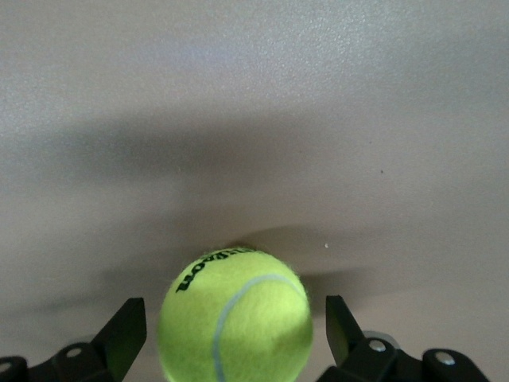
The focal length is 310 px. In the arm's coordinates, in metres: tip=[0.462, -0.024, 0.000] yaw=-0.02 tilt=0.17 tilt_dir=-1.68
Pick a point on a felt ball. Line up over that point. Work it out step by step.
Felt ball: at (235, 315)
Spot straight below the gripper: (236, 299)
Error right in the image ≈ 0.004 m
Error up in the image ≈ 0.024 m, after correcting for the viewing angle (in raw pixels, the point is below the landing spot)
Image right, in the arm's axes = (cos(yaw), sin(yaw)) = (cos(-0.02), sin(-0.02)) = (1.000, -0.020)
Image up, in the arm's axes = (-sin(yaw), cos(yaw)) = (0.020, 1.000)
Move = error right · image right + error up · image up = 0.004 · (1.000, -0.020) + 0.024 · (0.020, 1.000) = (0.004, 0.024) m
Goal = tip + move = (0.462, -0.024) + (0.004, 0.024) = (0.466, 0.000) m
Distance to move = √(0.004² + 0.024²) = 0.024 m
Lined up before moving (within 0.02 m)? 0.024 ≥ 0.02, so no
